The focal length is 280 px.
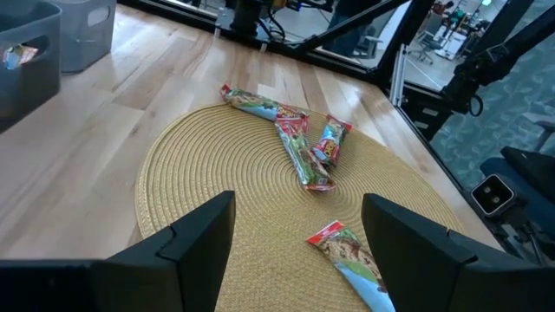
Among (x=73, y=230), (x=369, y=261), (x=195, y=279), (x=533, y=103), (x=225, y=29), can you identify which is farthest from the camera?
(x=533, y=103)

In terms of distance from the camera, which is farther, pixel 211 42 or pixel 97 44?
pixel 211 42

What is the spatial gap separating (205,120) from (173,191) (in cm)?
12.6

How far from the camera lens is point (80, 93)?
12.48 inches

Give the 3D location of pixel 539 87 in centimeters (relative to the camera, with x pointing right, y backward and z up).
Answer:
(184.1, -196.5, 50.0)

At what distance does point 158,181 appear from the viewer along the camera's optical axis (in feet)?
0.82

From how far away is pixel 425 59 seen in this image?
11.527 ft

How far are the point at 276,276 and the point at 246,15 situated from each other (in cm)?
58.1

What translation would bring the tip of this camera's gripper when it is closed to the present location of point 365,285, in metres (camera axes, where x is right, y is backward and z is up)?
(0.056, -0.104, -0.078)

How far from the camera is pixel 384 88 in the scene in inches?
28.85

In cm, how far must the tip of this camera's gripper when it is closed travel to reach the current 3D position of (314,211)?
17.8

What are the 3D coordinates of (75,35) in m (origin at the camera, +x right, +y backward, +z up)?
(-0.235, -0.318, 0.142)

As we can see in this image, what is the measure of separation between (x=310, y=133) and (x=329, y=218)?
0.16 meters

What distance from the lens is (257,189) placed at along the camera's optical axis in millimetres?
282

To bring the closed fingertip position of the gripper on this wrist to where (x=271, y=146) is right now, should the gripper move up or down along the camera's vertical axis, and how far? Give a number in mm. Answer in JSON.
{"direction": "up", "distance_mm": 35}

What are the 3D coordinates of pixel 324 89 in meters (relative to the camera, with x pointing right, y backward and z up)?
(0.094, -0.586, 0.144)

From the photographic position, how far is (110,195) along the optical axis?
0.23 m

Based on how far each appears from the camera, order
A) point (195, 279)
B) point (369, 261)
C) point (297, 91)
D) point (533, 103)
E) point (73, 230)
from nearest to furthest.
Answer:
point (195, 279) → point (73, 230) → point (369, 261) → point (297, 91) → point (533, 103)

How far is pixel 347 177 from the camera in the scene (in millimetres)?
349

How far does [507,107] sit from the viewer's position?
2.15 meters

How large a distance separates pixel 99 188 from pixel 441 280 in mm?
247

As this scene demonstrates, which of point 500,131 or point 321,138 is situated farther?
point 500,131

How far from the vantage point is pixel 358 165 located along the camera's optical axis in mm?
379

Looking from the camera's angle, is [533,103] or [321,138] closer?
[321,138]

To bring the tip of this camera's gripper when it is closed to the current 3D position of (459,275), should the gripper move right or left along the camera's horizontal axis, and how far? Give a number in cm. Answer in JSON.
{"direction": "right", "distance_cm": 2.8}

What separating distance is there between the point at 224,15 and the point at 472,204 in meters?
0.63

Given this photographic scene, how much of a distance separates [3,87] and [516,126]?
8.819 ft
